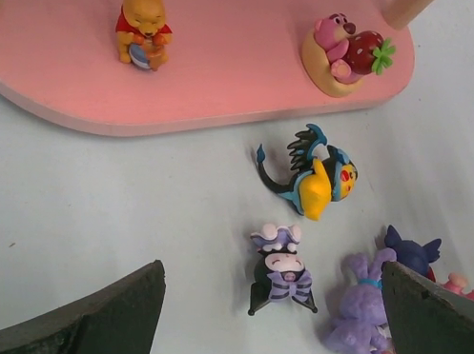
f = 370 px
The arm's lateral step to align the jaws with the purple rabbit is 0.057m to the right.
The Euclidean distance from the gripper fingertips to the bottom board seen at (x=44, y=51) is 0.186m.
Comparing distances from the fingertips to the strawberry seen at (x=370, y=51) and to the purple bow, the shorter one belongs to the purple bow.
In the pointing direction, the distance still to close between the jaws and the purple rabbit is 0.025m.
